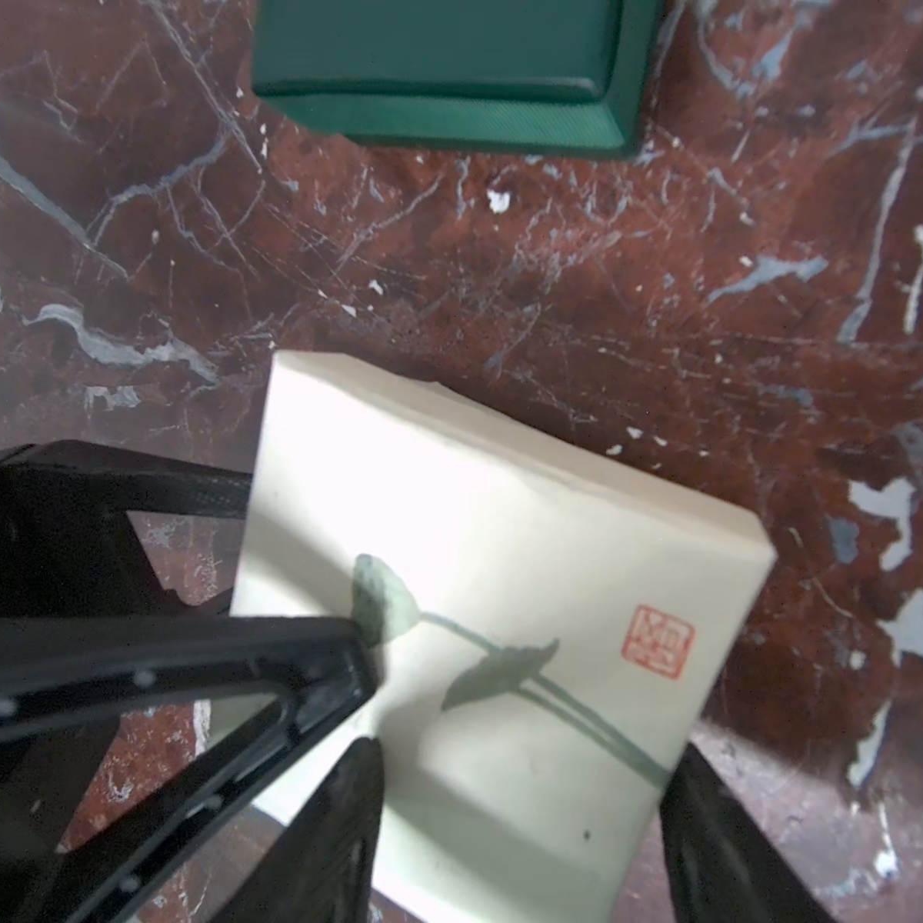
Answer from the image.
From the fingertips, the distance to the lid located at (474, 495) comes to 0.048m.
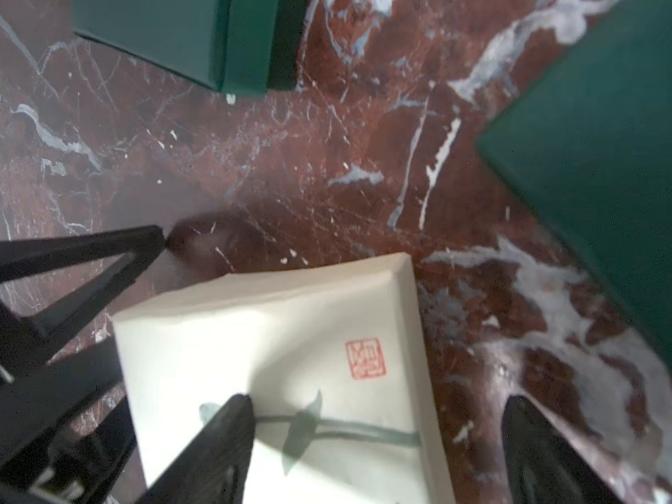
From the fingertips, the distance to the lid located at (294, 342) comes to 0.027m.
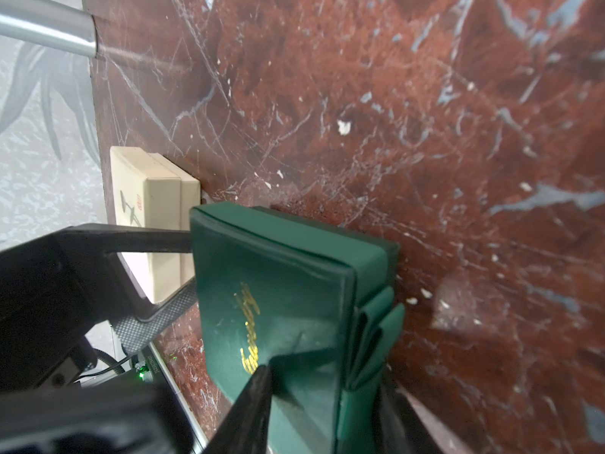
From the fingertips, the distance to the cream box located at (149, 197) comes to 0.143m.
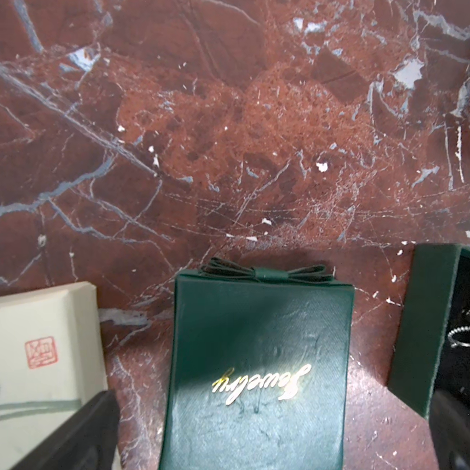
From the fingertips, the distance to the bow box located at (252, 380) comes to 0.045m.
